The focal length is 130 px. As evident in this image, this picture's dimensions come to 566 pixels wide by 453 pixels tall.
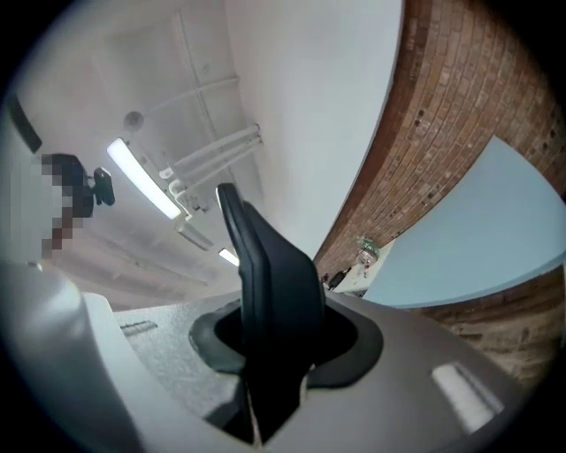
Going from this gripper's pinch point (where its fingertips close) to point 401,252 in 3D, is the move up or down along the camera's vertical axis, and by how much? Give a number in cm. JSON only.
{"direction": "down", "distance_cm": 17.6}

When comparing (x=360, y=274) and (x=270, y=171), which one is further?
(x=270, y=171)

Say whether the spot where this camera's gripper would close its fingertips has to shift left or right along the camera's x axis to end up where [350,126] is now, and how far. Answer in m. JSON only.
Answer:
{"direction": "right", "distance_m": 0.449}

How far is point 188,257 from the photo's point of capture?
2.830 meters

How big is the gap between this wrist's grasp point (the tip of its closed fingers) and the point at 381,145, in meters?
1.172

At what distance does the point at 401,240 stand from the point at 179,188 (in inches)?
92.62

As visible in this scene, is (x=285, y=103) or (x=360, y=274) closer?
(x=285, y=103)

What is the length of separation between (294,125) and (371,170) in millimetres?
819

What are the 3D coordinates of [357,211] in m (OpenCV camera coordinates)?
(0.794, -0.136, 1.398)

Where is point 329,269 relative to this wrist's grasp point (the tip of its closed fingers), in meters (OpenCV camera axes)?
(1.050, 1.053, 2.997)

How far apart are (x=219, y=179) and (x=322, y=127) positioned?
5.700 ft

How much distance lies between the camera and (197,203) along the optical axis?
1851mm

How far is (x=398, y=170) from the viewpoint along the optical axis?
2.634ft

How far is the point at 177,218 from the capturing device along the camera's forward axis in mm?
1647

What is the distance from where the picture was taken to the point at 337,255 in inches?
93.27

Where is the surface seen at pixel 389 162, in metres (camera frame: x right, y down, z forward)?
(0.781, -0.468, 0.822)

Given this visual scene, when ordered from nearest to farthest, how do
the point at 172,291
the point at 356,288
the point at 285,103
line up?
the point at 285,103, the point at 356,288, the point at 172,291

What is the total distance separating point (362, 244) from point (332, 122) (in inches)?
52.86

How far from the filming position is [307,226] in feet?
7.432

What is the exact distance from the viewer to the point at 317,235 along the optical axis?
219.1 cm

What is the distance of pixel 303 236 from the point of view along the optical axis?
8.787 feet

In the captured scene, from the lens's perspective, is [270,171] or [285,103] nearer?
[285,103]

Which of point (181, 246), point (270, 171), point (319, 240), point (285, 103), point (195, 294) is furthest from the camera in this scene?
point (195, 294)

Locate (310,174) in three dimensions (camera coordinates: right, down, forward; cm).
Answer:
(26.5, -54.0, 140.9)

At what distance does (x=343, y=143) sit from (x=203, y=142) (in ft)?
5.665

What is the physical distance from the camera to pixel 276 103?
1.041 meters

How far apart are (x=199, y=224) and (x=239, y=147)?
125.7 centimetres
